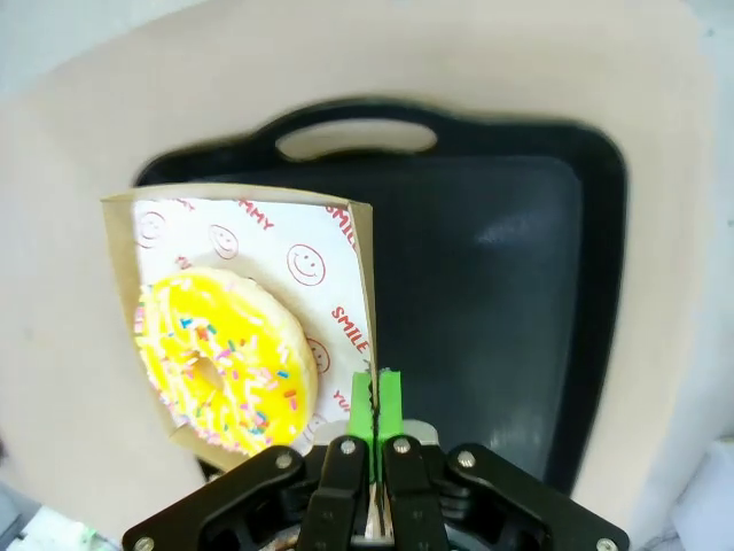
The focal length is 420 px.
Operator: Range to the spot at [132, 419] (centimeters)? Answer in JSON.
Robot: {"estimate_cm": 33.9}
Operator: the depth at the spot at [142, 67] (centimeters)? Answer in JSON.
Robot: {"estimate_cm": 22.8}
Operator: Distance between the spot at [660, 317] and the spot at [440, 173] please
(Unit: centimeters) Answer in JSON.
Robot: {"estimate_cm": 17.3}
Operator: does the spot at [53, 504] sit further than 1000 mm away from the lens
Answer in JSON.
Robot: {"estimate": false}
